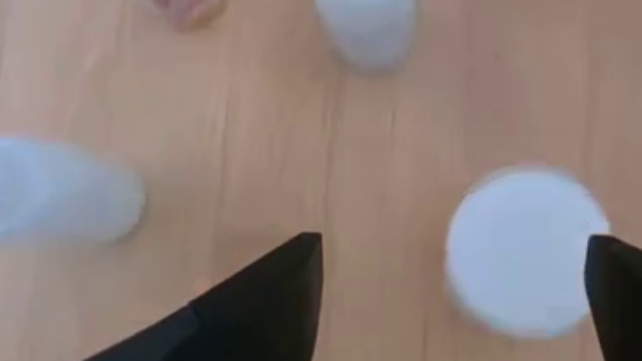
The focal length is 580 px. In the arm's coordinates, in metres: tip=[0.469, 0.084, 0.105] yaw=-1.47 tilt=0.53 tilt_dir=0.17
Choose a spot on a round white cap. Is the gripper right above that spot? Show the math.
Round white cap: at (528, 252)
Going straight down, the gripper lands at: (449, 274)
Offset right in the picture ≈ 0.021 m
Offset up in the picture ≈ 0.005 m
Picture right, in the arm's axes = (cos(yaw), sin(yaw)) = (cos(-1.47), sin(-1.47)) = (0.101, -0.995)
Picture up, in the arm's axes = (-sin(yaw), cos(yaw)) = (0.995, 0.101)
Move = offset right × picture right + offset up × picture up = 0.021 × (0.101, -0.995) + 0.005 × (0.995, 0.101) = (0.007, -0.020) m
New position = tip + move = (0.469, 0.084) + (0.007, -0.020) = (0.476, 0.064) m
Distance to move = √(0.007² + (-0.020)²) = 0.021 m
Lined up (within 0.02 m)? 0.021 ≥ 0.02, so no
